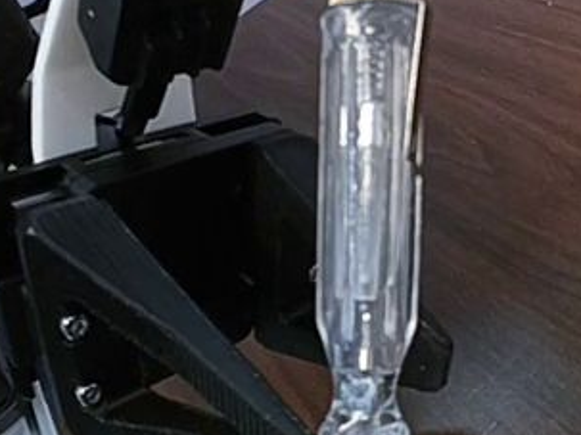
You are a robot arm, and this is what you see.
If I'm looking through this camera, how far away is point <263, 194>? 0.181 m.
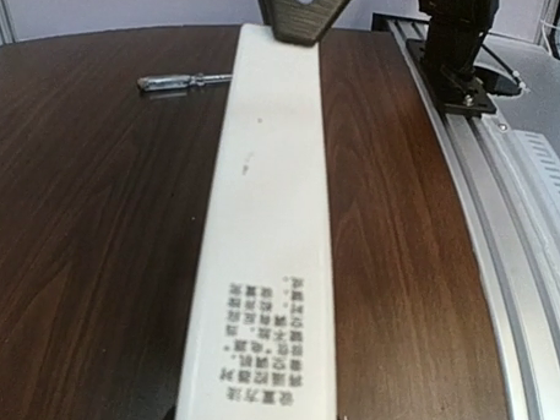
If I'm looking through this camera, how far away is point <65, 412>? 0.175 m.
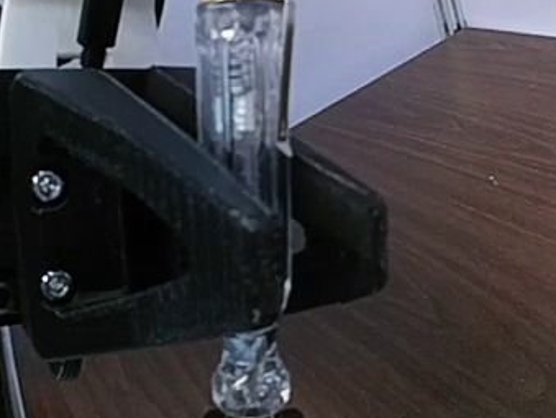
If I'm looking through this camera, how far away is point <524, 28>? 0.702 m.
